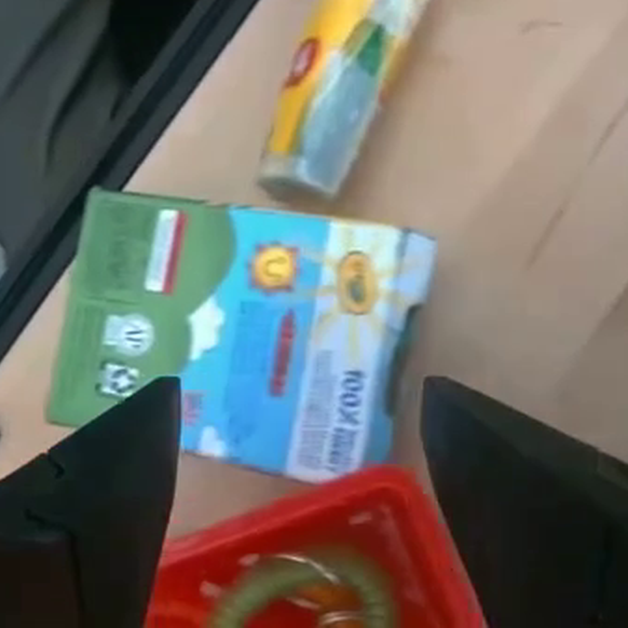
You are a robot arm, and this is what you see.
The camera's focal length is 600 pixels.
Along where the gripper points, the separation between its tips and the crayon box near x=245, y=334 is 6.4 cm.
The lateral shift required before the jaws line up with the crayon box near x=245, y=334 is 1.4 cm to the left.
